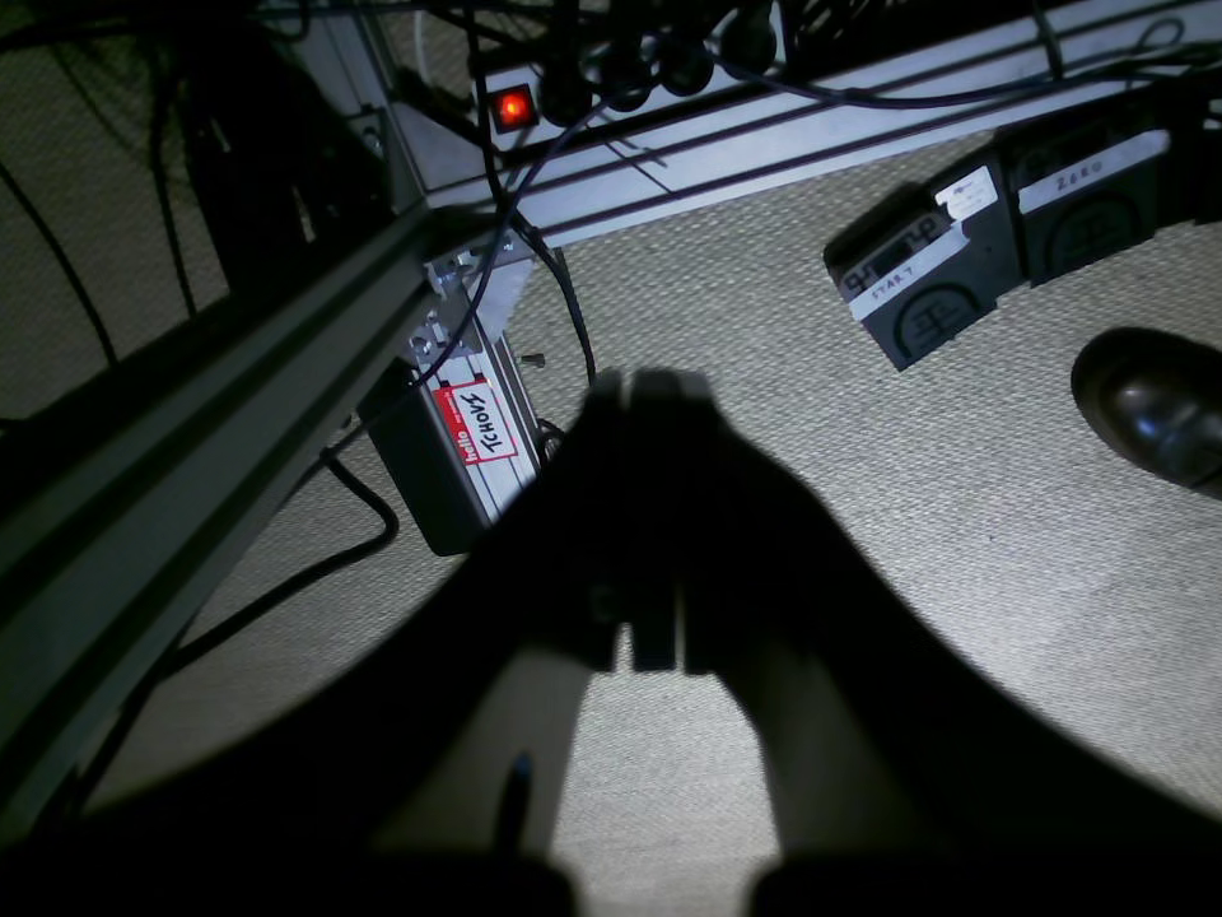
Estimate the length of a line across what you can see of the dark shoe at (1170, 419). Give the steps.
Actual span ≈ 11.0 cm
Edges: (1151, 471), (1199, 345)
Span in pixels = √((1199 − 1151)² + (471 − 345)²) = 135 px
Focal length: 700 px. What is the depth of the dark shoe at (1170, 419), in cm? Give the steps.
Depth = focal length × actual span ÷ span in pixels = 700 × 11.0 ÷ 135 = 57.0 cm
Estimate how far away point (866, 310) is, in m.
0.534
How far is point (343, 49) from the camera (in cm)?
41.0
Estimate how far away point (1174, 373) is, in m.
0.562
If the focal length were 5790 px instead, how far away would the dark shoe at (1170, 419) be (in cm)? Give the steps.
Depth = focal length × actual span ÷ span in pixels = 5790 × 11.0 ÷ 135 = 471.8 cm
